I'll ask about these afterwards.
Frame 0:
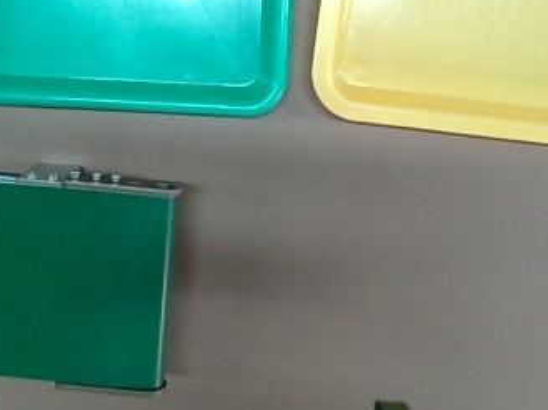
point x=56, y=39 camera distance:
0.482 m.
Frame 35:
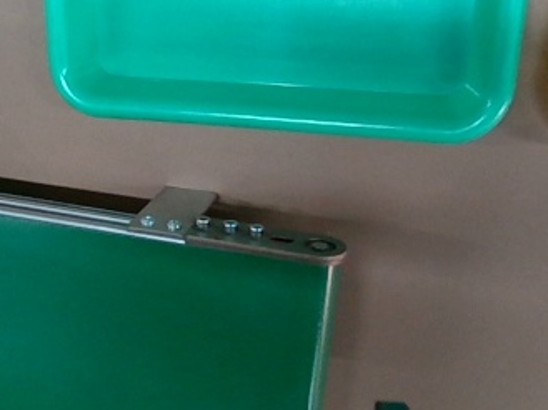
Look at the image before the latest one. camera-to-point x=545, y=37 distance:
0.503 m.
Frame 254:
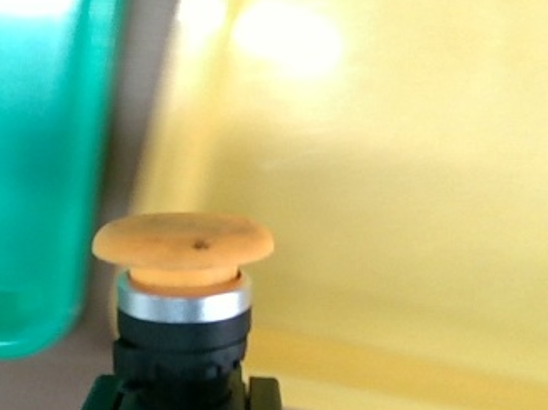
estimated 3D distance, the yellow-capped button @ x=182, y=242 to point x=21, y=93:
0.161 m.
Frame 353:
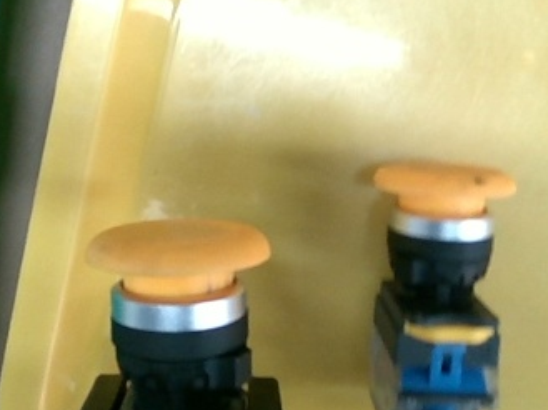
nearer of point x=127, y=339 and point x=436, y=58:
Point x=127, y=339.
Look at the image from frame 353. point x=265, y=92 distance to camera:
0.200 m.
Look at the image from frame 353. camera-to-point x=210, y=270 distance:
0.134 m.
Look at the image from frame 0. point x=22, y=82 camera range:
0.478 m.
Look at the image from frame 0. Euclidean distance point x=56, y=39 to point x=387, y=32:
0.254 m.
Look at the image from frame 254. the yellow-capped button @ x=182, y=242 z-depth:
0.137 m.
